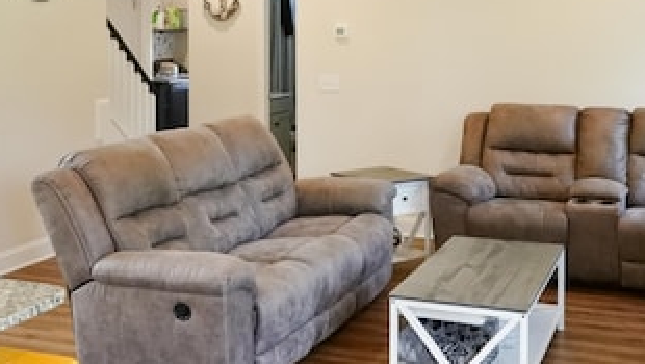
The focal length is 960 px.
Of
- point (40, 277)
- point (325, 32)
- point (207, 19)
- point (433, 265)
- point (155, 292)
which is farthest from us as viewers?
point (207, 19)

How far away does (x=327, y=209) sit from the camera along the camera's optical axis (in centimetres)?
555

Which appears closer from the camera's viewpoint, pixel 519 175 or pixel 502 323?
pixel 502 323

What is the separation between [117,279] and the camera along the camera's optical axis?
3.68m

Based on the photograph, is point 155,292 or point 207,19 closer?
point 155,292

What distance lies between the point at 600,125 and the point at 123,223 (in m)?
3.54

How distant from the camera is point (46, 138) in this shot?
21.6ft

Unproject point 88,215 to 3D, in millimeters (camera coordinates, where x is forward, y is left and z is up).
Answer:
(3829, 940, -134)

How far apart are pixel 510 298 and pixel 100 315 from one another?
163cm

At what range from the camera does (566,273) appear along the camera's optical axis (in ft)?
19.2

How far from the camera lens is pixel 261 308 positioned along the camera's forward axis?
145 inches

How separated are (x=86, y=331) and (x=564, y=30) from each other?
4.28 metres

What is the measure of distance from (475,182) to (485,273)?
6.25ft

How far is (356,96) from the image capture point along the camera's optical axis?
289 inches

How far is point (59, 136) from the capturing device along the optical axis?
6.73 m

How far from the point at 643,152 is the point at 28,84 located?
4.03 metres

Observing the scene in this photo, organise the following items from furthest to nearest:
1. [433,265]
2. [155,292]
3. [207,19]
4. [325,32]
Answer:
[207,19] → [325,32] → [433,265] → [155,292]

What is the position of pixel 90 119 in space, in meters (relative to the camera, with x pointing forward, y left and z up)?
(7.09, 1.71, 0.46)

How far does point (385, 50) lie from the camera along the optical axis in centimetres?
722

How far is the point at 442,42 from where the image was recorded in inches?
279

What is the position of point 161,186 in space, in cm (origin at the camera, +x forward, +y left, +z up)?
(434, 73, -2)

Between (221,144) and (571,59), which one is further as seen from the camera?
(571,59)

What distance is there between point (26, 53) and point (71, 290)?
2.97 meters
